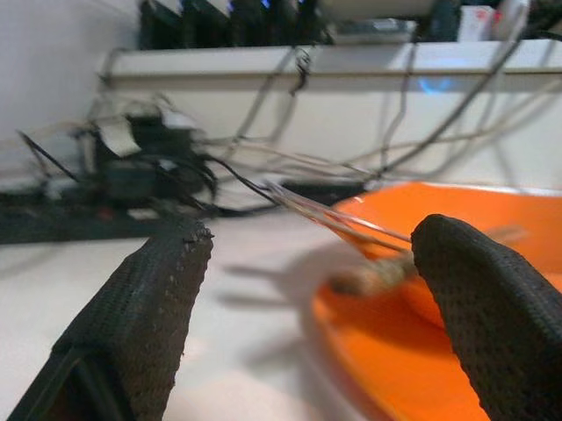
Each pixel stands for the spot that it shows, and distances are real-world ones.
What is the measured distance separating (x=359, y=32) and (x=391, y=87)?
0.102 metres

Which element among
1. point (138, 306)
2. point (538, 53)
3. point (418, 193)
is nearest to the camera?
point (138, 306)

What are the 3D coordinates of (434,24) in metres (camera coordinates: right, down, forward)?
(0.238, -0.298, 0.560)

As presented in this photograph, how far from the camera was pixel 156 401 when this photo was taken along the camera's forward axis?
0.068m

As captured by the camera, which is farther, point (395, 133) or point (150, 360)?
point (395, 133)

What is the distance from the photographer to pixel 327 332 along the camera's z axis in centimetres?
17.8

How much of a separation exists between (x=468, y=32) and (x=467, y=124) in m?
0.147

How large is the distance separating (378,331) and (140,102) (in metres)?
0.641

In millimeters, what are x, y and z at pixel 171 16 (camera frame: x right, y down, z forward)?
(-221, -380, 684)

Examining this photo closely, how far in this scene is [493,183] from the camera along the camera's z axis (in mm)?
553

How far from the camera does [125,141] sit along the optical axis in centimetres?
53.4

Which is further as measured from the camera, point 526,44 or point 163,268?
point 526,44

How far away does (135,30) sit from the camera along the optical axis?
0.752 metres

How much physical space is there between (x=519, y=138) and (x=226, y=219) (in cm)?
45.1

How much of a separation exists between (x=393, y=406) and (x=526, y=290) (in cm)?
9.3

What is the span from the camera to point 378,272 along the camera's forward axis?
0.416 feet

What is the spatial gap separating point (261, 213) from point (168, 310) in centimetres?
41.1

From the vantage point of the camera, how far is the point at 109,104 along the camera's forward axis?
66.0 cm

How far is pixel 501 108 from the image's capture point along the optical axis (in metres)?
0.524

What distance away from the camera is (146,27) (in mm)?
679

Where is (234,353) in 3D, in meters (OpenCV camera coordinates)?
(-0.027, 0.076, 0.186)

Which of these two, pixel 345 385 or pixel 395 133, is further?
pixel 395 133

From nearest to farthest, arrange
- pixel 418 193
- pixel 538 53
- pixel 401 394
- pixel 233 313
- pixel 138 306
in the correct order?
pixel 138 306 < pixel 401 394 < pixel 233 313 < pixel 418 193 < pixel 538 53
